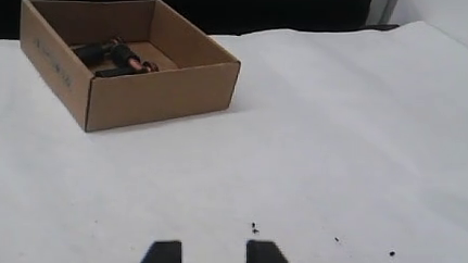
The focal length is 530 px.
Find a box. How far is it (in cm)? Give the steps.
Position in the image: (155, 96)
Edges: (34, 65), (240, 65)
Size in pixels = 240 - 34 = 206 px
Physical size ~ 18.5 cm
Distance from the camera = focal length * physical size / size in pixels = 530 * 18.5 / 206 = 47.6 cm
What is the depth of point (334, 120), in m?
0.536
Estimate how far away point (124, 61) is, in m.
0.511
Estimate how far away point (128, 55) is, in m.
0.513
